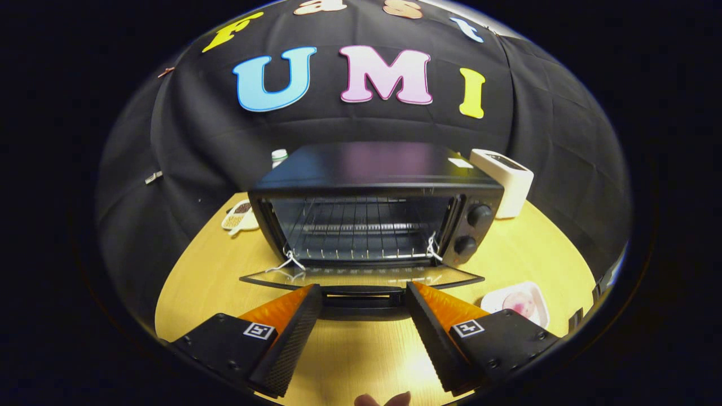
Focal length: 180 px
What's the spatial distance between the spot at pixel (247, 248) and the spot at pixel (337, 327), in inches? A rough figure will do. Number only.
11
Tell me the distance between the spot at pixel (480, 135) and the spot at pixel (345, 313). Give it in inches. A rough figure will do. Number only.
38
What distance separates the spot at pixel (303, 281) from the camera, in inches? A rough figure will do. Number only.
11
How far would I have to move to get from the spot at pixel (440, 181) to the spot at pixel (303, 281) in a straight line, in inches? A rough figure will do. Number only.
11
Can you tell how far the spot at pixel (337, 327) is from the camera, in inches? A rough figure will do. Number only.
9
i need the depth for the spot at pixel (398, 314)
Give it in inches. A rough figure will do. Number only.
5
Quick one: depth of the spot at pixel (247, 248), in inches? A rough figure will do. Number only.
14
